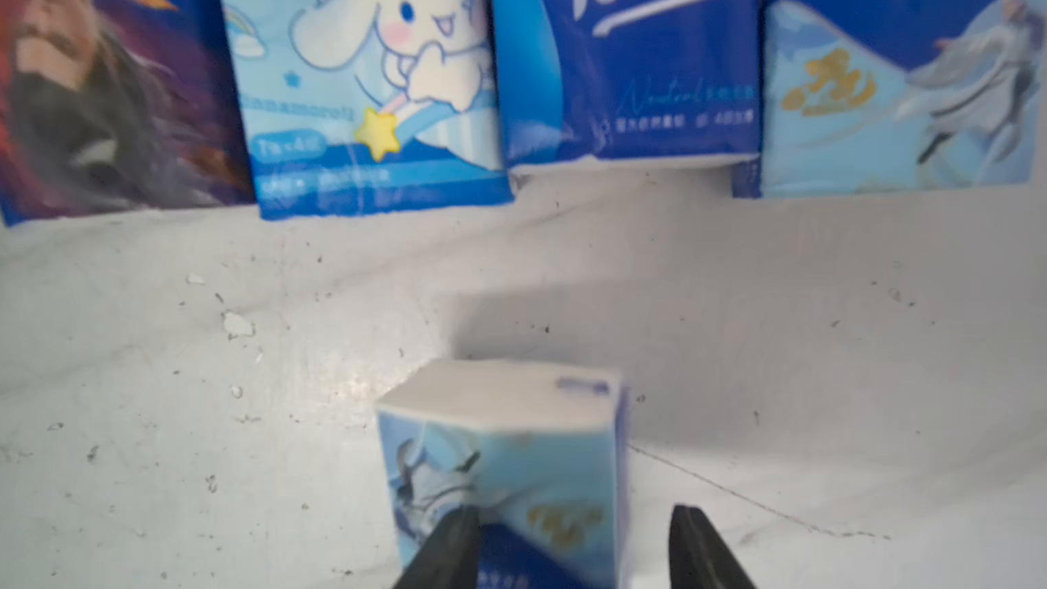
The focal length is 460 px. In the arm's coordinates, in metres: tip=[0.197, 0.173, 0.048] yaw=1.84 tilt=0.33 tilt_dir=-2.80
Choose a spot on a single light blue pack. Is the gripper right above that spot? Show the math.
Single light blue pack: pixel (503, 458)
Going straight down, the gripper lands at: (579, 535)
Error right in the image ≈ -0.015 m
Error up in the image ≈ 0.018 m
Image right, in the arm's axes = (cos(yaw), sin(yaw)) = (cos(1.84), sin(1.84)) = (-0.266, 0.964)
Image up, in the arm's axes = (-sin(yaw), cos(yaw)) = (-0.964, -0.266)
Move = error right × image right + error up × image up = -0.015 × (-0.266, 0.964) + 0.018 × (-0.964, -0.266) = (-0.013, -0.019) m
Target = tip + move = (0.197, 0.173) + (-0.013, -0.019) = (0.184, 0.154) m
Length of the move = √((-0.013)² + (-0.019)²) = 0.023 m
Lined up (within 0.02 m)? 0.023 ≥ 0.02, so no
